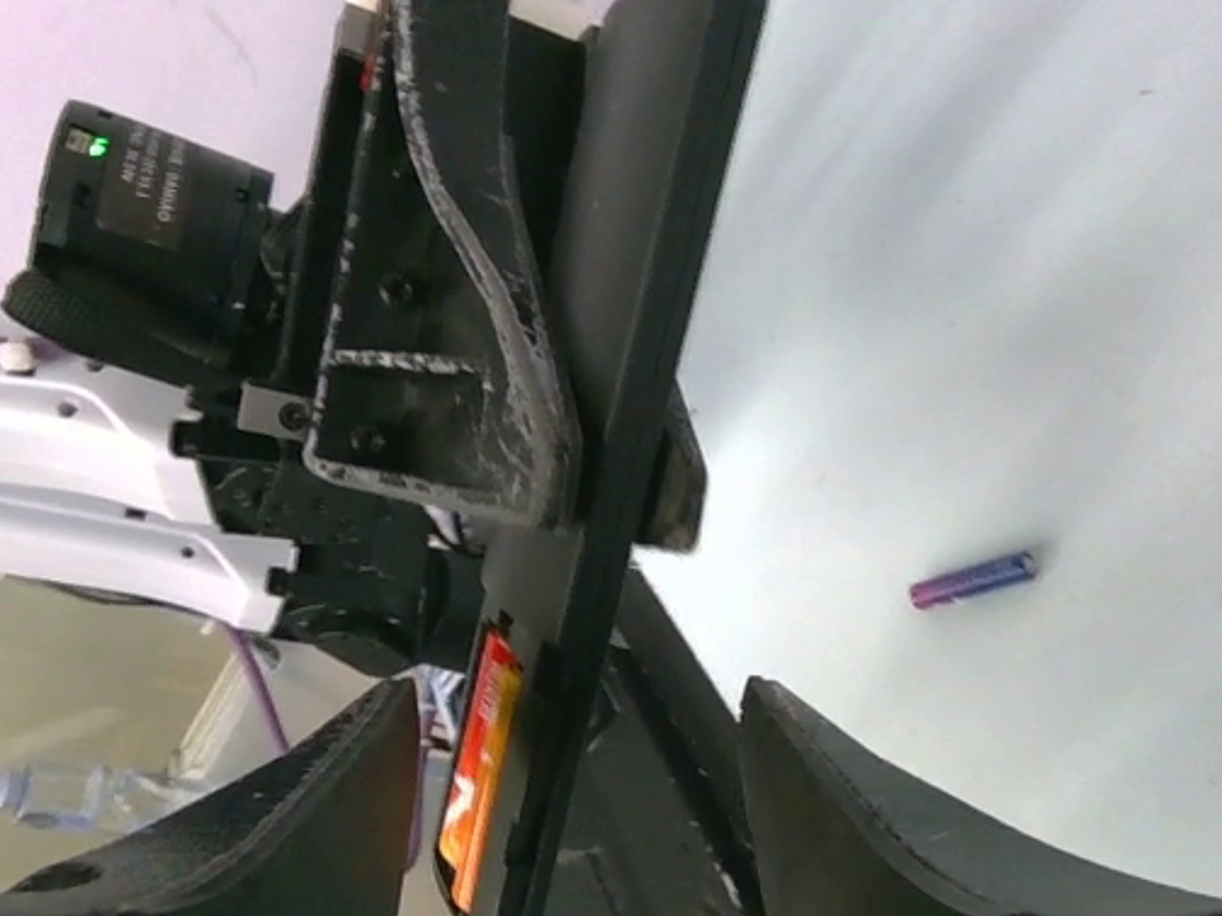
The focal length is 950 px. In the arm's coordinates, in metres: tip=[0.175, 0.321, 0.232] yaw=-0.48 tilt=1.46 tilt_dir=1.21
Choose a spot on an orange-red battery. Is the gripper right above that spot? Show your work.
Orange-red battery: at (484, 761)
Where the gripper would land: (579, 697)
Offset right in the picture ≈ -0.019 m
Offset up in the picture ≈ -0.007 m
Picture right, in the arm's axes = (cos(yaw), sin(yaw)) = (cos(-0.48), sin(-0.48)) = (0.887, -0.462)
Picture up, in the arm's axes = (-sin(yaw), cos(yaw)) = (0.462, 0.887)
Move = offset right * picture right + offset up * picture up = -0.019 * (0.887, -0.462) + (-0.007) * (0.462, 0.887) = (-0.020, 0.003) m
Target = tip + move = (0.175, 0.321) + (-0.020, 0.003) = (0.155, 0.324) m
Length of the move = sqrt((-0.020)^2 + 0.003^2) = 0.02022 m
Lined up (within 0.02 m)? 0.02022 >= 0.02, so no
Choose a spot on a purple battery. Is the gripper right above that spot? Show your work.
Purple battery: at (977, 581)
Where the gripper would land: (579, 697)
Offset right in the picture ≈ -0.023 m (measured parallel to the ground, though from here the point appears right of the landing spot)
Offset up in the picture ≈ 0.104 m
Picture right, in the arm's axes = (cos(yaw), sin(yaw)) = (cos(-0.48), sin(-0.48)) = (0.887, -0.462)
Picture up, in the arm's axes = (-sin(yaw), cos(yaw)) = (0.462, 0.887)
Move = offset right * picture right + offset up * picture up = -0.023 * (0.887, -0.462) + 0.104 * (0.462, 0.887) = (0.028, 0.103) m
Target = tip + move = (0.175, 0.321) + (0.028, 0.103) = (0.203, 0.424) m
Length of the move = sqrt(0.028^2 + 0.103^2) = 0.107 m
Lined up (within 0.02 m)? 0.107 >= 0.02, so no
